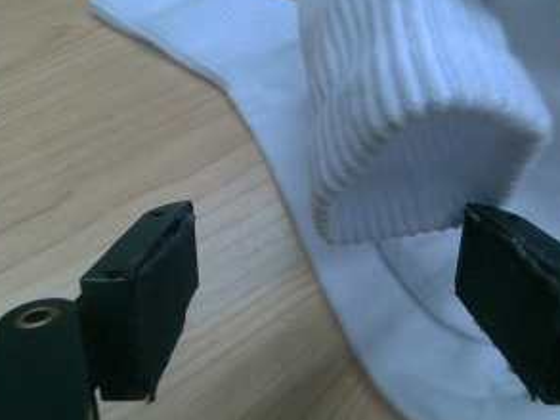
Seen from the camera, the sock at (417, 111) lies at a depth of 0.072 meters.
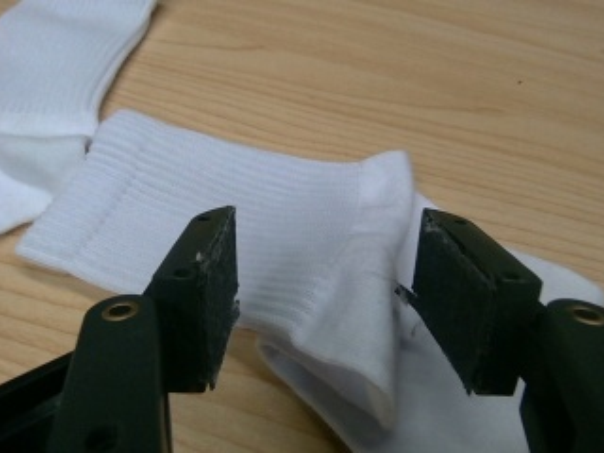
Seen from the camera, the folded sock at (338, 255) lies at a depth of 0.121 meters.
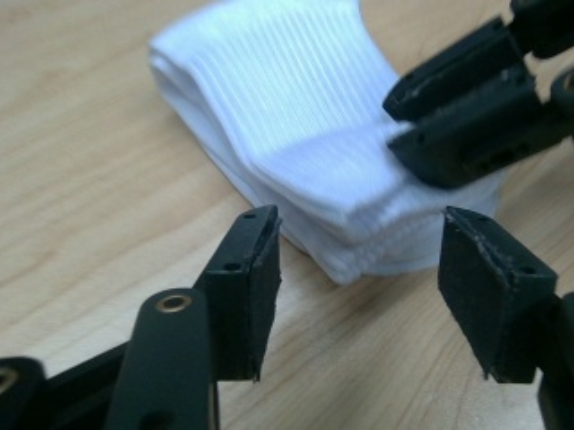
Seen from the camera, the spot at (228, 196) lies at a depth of 0.150 meters.
